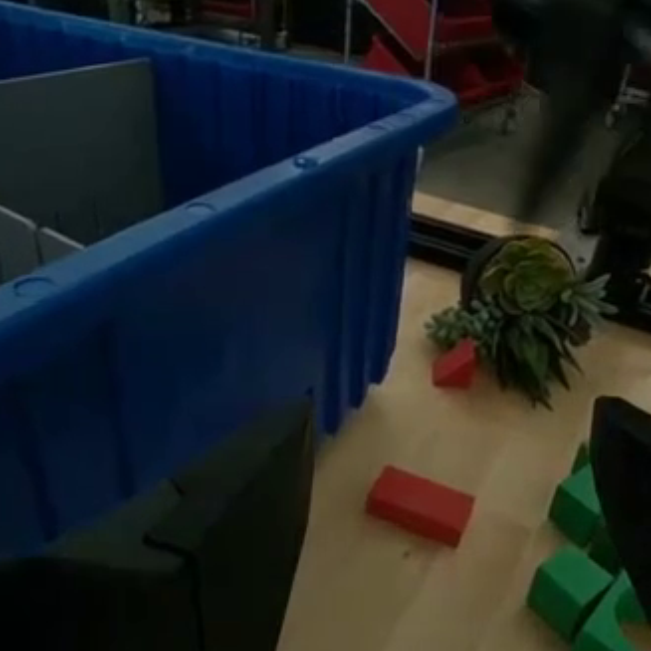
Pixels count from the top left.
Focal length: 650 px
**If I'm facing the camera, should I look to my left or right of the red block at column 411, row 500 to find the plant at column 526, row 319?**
left

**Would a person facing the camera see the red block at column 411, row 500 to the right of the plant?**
yes

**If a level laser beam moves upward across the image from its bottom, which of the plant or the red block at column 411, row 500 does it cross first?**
the red block

